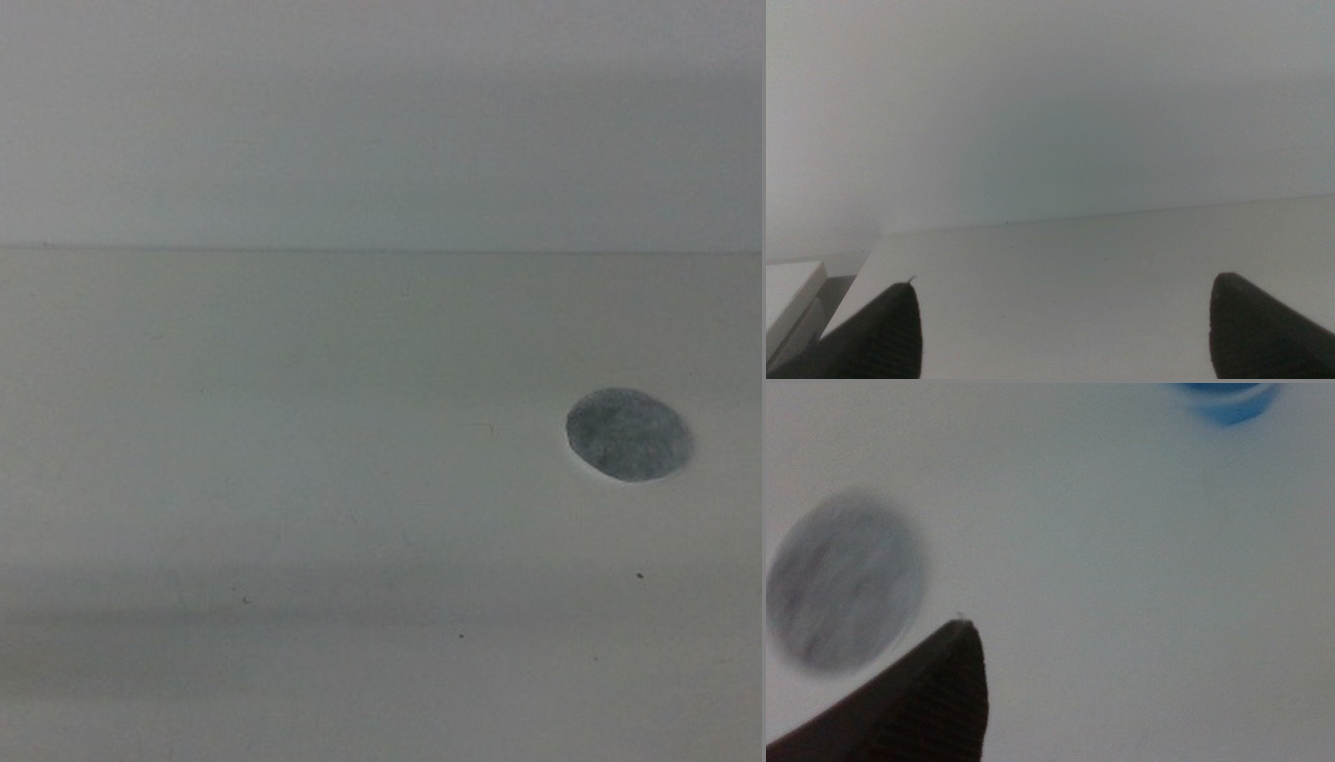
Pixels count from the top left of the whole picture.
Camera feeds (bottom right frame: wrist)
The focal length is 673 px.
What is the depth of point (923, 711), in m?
0.093
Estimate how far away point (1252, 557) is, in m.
0.337
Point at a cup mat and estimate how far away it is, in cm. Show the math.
Position in the image: (841, 580)
Endpoints: (779, 649), (905, 522)
Apparent span = sqrt((905 - 779)**2 + (649 - 522)**2) = 179 px
Real span ~ 9.9 cm
Distance from the camera = focal length * real span / apparent span = 673 * 9.9 / 179 = 37.2 cm
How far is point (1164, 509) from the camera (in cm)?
35.0
